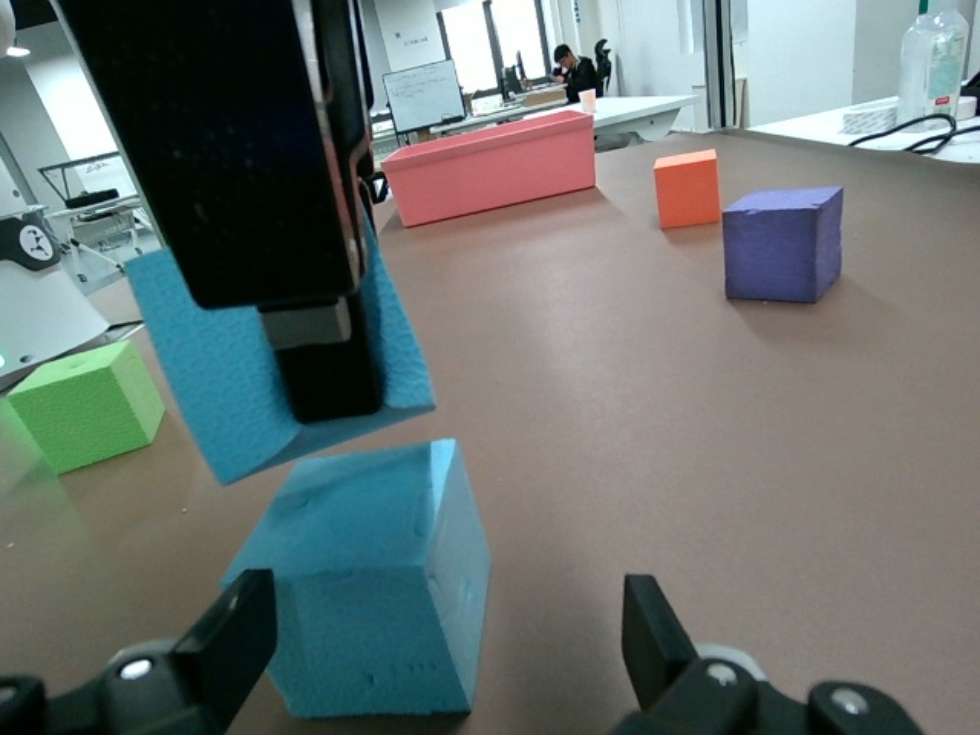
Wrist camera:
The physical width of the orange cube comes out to 0.057 meters.
